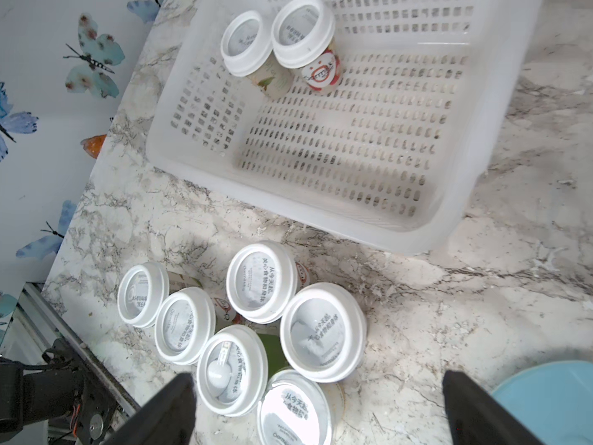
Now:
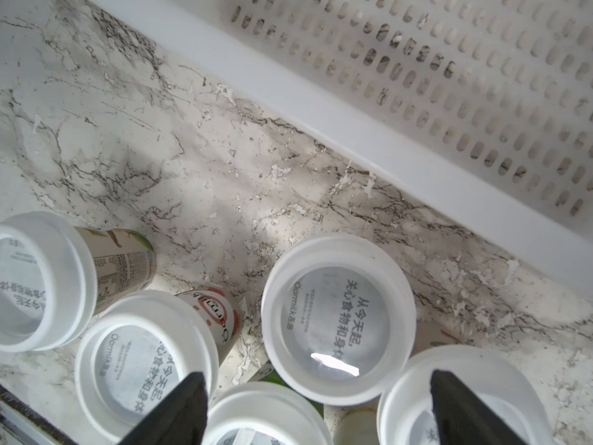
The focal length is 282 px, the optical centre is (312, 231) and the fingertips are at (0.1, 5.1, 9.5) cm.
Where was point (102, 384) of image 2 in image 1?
[165, 335]
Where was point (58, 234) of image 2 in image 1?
[156, 267]
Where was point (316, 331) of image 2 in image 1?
[254, 289]
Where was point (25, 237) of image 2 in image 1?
[145, 269]
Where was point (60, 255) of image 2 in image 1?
[156, 275]
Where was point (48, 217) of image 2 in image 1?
[153, 263]
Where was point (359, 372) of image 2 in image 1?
[271, 305]
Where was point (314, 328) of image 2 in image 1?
[253, 288]
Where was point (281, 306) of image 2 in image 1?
[236, 277]
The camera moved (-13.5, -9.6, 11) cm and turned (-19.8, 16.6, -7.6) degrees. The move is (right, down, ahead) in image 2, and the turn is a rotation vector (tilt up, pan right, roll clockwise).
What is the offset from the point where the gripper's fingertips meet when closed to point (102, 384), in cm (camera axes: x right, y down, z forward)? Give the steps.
In image 1: (165, 335)
Lens distortion: small
With the camera's turn undone = (165, 335) rotated by (19.8, -16.6, 7.6) degrees = (44, 215)
Disparity in y = 215 - 384 = -169 px
Pixels from centre = 215 - 231 = -16 px
Depth = (focal length × move down - pixels from centre × move ahead) / disparity = (282 × (-9.6) - (-16) × 11) / (-169) = (-2707.2 - (-176)) / (-169) = -2531.2 / (-169) = 15.0 cm
Right of the camera ≈ -11.2 cm
Down from the camera ≈ 7.6 cm
Offset = (right, down, depth) - fingertips = (-11.2, 7.6, 15.0) - (0.1, 5.1, 9.5) = (-11.3, 2.5, 5.5) cm
If I closed now, would that point be between the fingertips? no
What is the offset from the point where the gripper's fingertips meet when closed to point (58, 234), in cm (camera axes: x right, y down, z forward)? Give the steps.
In image 1: (156, 267)
Lens distortion: small
With the camera's turn undone = (156, 267) rotated by (19.8, -16.6, 7.6) degrees = (19, 130)
Disparity in y = 130 - 234 = -104 px
Pixels from centre = 130 - 231 = -101 px
Depth = (focal length × move down - pixels from centre × move ahead) / disparity = (282 × (-9.6) - (-101) × 11) / (-104) = (-2707.2 - (-1111)) / (-104) = -1596.2 / (-104) = 15.3 cm
Right of the camera = (x - centre x) × depth / focal length = (58 - 312) × 15.3 / 282 = -13.8 cm
Down from the camera = (y - centre y) × depth / focal length = (234 - 231) × 15.3 / 282 = 0.2 cm
Offset = (right, down, depth) - fingertips = (-13.8, 0.2, 15.3) - (0.1, 5.1, 9.5) = (-13.9, -4.9, 5.8) cm
If I closed now, would that point be between the fingertips? no
